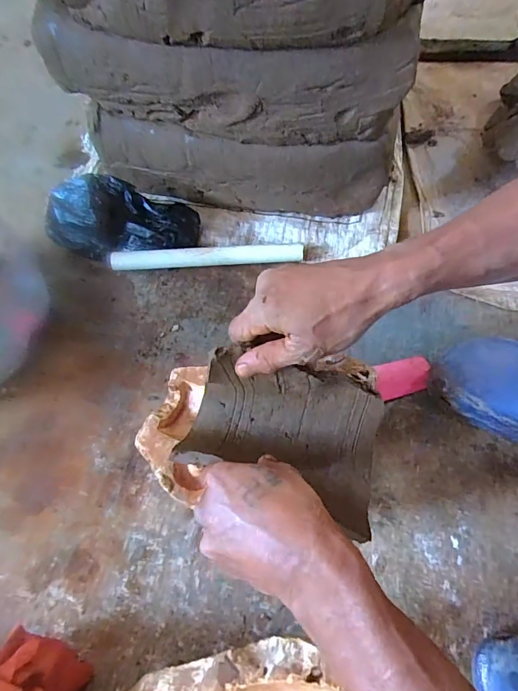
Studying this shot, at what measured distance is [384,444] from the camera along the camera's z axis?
0.472m

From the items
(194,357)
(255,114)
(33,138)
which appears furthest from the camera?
(33,138)

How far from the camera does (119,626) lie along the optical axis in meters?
0.406

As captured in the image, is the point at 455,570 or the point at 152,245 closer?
the point at 455,570

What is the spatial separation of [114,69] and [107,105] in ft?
0.242

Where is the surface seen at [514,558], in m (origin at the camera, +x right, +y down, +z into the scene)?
(0.263, 0.219, 0.422)

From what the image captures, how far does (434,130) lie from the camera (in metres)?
0.695

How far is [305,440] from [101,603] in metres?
0.264

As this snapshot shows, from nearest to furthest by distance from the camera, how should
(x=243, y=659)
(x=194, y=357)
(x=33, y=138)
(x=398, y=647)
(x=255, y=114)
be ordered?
1. (x=398, y=647)
2. (x=243, y=659)
3. (x=255, y=114)
4. (x=194, y=357)
5. (x=33, y=138)

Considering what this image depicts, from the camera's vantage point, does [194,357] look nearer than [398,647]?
No

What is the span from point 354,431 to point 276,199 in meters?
0.345

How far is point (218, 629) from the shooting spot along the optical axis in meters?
0.403

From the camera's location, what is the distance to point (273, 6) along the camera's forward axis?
1.165ft

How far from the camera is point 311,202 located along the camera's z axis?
58.1 centimetres

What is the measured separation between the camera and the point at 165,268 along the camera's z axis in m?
0.584

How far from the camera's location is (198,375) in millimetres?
453

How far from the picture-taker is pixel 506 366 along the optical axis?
17.84 inches

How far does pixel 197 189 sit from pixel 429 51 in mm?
544

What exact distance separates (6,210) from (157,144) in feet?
1.009

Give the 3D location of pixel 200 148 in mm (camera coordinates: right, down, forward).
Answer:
(-74, -252, 525)

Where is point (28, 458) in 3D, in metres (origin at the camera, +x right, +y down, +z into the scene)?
(-0.270, 0.132, 0.480)

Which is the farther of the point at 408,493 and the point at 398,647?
the point at 408,493

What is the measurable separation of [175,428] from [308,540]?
24.0 centimetres
